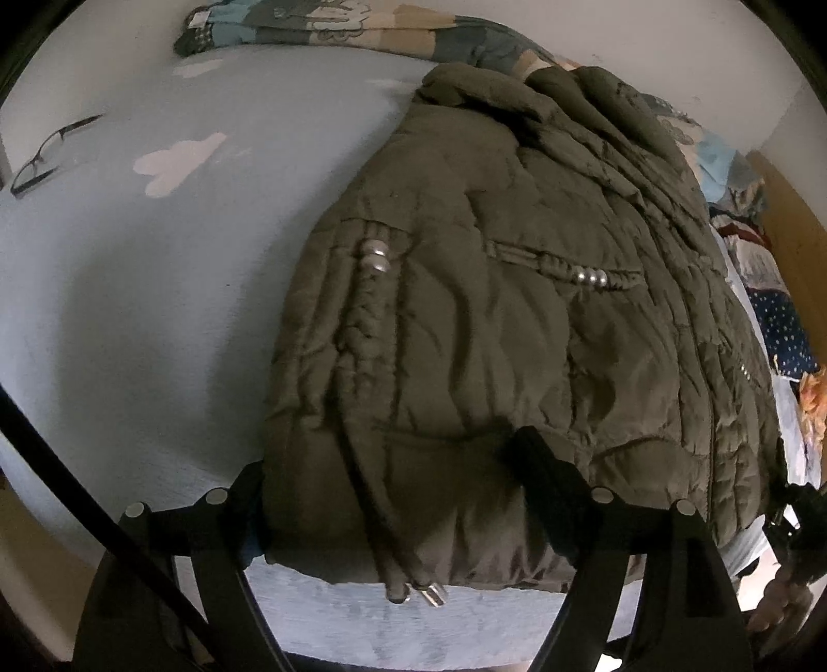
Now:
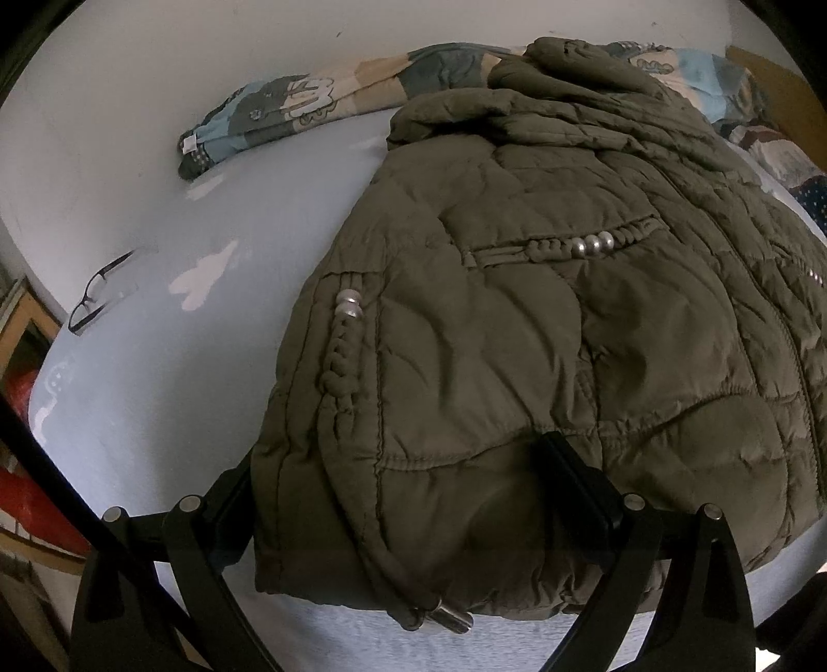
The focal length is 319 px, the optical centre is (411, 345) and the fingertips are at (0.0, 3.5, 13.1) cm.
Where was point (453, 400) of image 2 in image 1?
[463, 380]
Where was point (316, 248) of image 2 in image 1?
[316, 174]
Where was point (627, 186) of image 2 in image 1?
[624, 235]
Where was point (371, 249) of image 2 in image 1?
[399, 206]
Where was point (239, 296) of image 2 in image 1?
[218, 197]
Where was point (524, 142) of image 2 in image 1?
[550, 155]
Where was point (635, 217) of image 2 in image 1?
[627, 268]
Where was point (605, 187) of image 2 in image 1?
[608, 229]
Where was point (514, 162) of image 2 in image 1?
[538, 171]
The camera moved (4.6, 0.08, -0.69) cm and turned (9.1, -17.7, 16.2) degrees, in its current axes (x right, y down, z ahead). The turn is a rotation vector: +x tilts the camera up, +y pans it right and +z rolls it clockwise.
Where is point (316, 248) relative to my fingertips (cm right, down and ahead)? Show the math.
Same point in image 1: (316, 174)
Lens distortion: too large to triangulate
Depth by eye ≈ 23.8 cm
Right of the camera ≈ -7.5 cm
Down from the camera ≈ -7.7 cm
From the fingertips = (right, down, depth) − fingertips = (-7.5, -7.7, 23.8) − (0.0, 3.5, 13.1) = (-7.5, -11.2, 10.7) cm
Between the fingers? no
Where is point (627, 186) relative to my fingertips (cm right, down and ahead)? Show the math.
Same point in image 1: (624, 235)
Lens distortion: too large to triangulate
Depth by eye ≈ 16.9 cm
Right of the camera ≈ 15.6 cm
Down from the camera ≈ -11.4 cm
From the fingertips = (right, down, depth) − fingertips = (15.6, -11.4, 16.9) − (0.0, 3.5, 13.1) = (15.6, -14.9, 3.8) cm
Between the fingers? no
